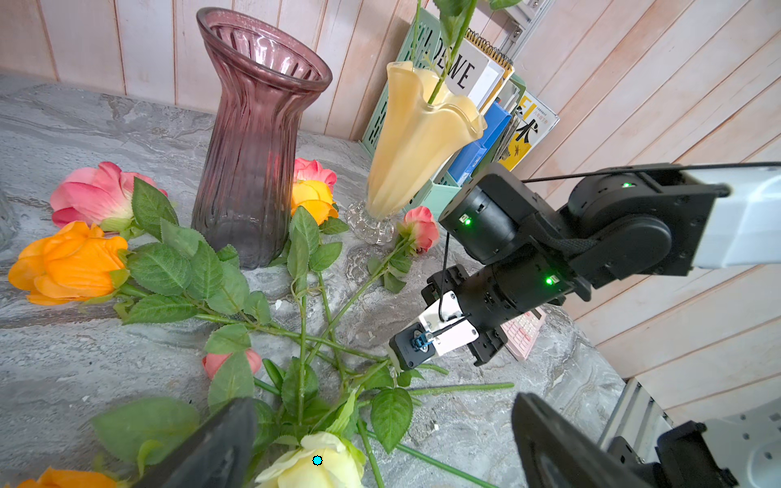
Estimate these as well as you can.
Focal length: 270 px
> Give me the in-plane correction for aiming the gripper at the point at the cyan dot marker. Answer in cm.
left 4.0, then down 9.2
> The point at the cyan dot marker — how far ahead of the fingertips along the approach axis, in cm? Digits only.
3.1
